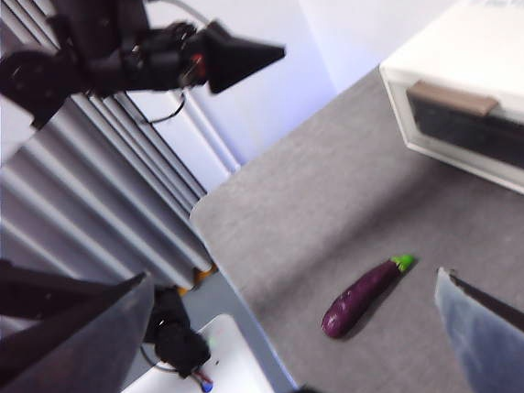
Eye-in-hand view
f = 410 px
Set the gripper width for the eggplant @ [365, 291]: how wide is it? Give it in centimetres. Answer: 3.8 centimetres
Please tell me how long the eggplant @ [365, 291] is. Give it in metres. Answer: 0.159 metres
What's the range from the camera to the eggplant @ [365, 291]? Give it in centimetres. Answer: 57.7 centimetres
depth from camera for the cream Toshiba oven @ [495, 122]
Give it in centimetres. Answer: 54.1 centimetres
